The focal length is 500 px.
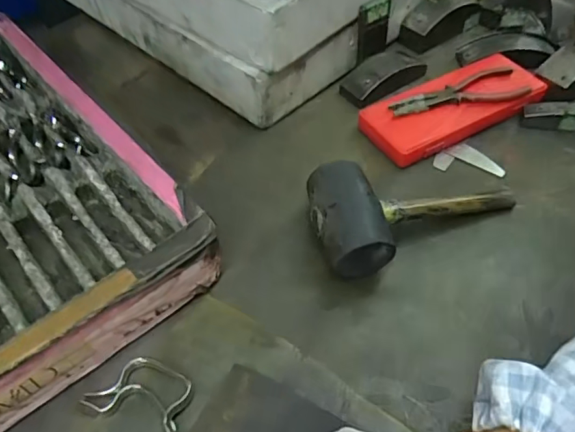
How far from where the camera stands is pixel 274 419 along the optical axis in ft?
1.42

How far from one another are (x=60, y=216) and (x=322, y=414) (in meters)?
0.35

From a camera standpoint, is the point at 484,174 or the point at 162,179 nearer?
the point at 162,179

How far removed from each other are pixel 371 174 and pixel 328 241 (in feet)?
0.54

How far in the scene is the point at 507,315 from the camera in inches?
19.65

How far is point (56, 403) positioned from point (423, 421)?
32.7 cm

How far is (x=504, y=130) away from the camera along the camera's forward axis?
2.204 feet

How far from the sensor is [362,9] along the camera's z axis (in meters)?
0.66

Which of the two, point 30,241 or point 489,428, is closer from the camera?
point 489,428

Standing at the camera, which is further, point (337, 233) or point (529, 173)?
point (529, 173)

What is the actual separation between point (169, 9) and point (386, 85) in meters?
0.32

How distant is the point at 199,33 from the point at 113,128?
0.19 meters

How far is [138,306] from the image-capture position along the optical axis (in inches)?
17.74

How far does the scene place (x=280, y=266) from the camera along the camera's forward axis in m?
0.55

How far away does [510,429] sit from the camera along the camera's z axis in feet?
0.96

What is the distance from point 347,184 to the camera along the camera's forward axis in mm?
525

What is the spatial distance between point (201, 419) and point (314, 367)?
11.1cm

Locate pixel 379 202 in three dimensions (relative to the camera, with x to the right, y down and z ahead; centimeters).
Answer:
(9.8, -1.4, 52.9)

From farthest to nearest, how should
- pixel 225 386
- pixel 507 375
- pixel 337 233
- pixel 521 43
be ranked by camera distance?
pixel 521 43 > pixel 337 233 > pixel 225 386 > pixel 507 375

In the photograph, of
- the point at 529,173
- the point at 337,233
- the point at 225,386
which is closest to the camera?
the point at 225,386

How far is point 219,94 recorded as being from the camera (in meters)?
0.70

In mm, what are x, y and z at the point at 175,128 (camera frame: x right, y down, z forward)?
(-161, -126, 716)

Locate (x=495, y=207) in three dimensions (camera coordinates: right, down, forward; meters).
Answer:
(0.238, -0.010, 0.569)
